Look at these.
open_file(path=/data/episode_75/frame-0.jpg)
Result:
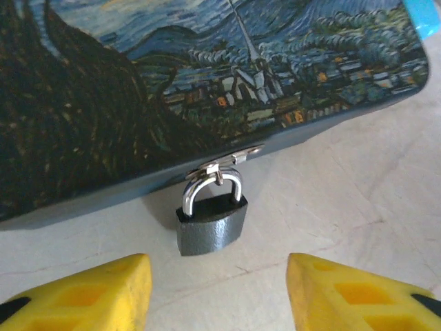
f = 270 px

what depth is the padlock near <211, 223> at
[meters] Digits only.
0.113

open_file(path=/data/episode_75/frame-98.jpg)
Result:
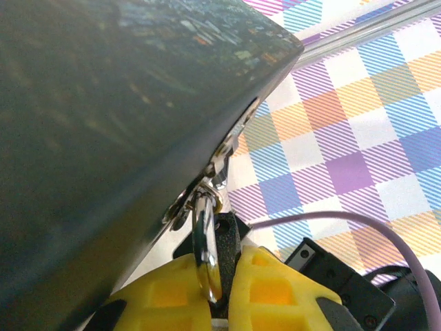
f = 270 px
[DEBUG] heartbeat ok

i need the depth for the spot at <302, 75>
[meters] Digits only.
0.745

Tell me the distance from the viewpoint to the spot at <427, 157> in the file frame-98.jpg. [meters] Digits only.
0.620

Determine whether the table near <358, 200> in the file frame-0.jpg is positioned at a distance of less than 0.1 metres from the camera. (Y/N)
N

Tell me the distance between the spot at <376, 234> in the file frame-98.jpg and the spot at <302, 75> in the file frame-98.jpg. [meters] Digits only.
0.448

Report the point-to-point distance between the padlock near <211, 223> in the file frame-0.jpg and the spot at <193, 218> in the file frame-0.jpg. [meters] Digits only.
0.008

